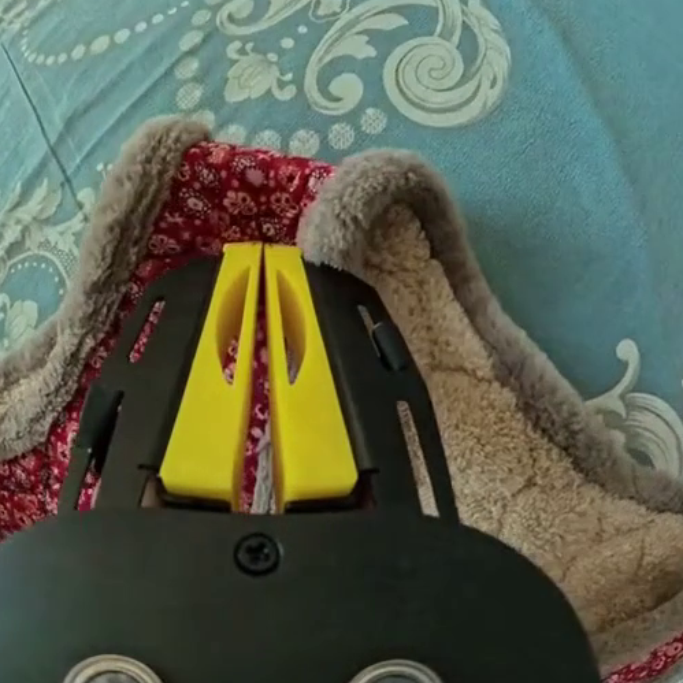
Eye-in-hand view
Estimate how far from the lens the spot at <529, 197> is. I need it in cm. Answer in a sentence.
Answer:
The camera sees the spot at <529, 197> at a depth of 22.0cm.
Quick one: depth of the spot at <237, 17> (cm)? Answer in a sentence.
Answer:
The distance between the lens and the spot at <237, 17> is 22.2cm.
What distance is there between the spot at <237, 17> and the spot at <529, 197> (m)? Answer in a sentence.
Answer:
The segment joining the spot at <237, 17> and the spot at <529, 197> has a length of 0.258m.
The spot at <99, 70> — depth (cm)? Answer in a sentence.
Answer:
Measured from the camera, the spot at <99, 70> is 22.7cm away.
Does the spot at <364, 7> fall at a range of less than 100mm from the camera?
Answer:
no
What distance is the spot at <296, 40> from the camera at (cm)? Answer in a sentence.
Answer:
The depth of the spot at <296, 40> is 22.2cm.
